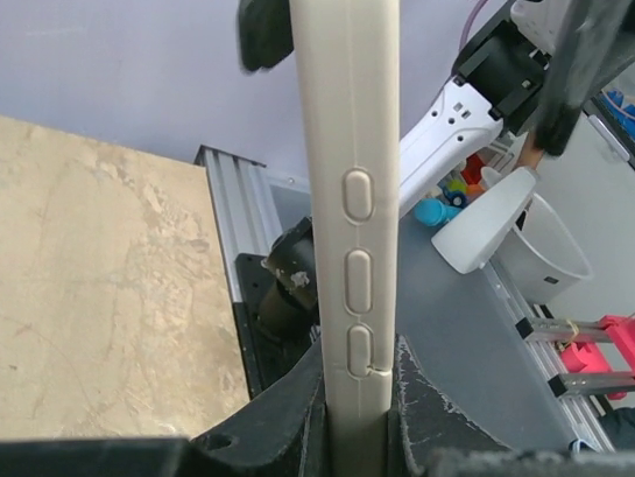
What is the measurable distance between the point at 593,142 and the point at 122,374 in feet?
8.725

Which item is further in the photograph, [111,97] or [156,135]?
[156,135]

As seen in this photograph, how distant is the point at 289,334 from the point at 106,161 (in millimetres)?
303

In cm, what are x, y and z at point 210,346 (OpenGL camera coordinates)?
(-10.6, -11.0, -52.2)

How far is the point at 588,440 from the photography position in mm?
700

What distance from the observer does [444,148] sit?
0.450 metres

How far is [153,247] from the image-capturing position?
0.578 metres

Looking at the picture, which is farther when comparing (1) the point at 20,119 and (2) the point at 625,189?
(2) the point at 625,189

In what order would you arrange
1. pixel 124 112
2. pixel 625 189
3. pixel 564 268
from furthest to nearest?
1. pixel 625 189
2. pixel 564 268
3. pixel 124 112

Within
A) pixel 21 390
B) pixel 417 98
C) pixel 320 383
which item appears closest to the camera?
pixel 320 383

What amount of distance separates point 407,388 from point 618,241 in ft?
8.494

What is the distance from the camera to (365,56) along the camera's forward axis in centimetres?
5.6

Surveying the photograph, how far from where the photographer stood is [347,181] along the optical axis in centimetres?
6.4

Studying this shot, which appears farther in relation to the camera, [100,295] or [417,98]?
[417,98]

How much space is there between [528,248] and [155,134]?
759 millimetres

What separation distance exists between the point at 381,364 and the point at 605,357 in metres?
1.048

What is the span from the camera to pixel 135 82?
2.118 ft

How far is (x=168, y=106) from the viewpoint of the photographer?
0.680 metres

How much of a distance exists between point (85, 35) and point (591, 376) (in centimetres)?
86.4

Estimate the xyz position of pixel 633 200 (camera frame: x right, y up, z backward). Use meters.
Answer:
(1.531, 0.191, -2.238)

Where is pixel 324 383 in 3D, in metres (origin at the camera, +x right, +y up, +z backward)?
(0.002, -0.028, -0.097)

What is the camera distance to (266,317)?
1.818ft

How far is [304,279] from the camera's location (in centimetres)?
48.9
